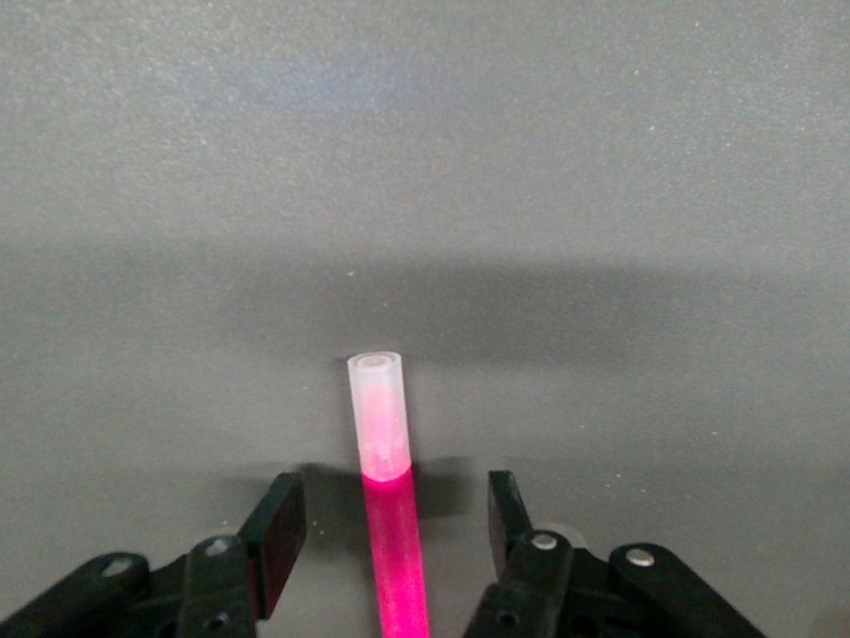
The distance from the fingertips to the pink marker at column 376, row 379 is 50 millimeters.
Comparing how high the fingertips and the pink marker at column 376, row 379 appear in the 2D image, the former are lower.
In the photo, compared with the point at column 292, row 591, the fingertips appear higher.
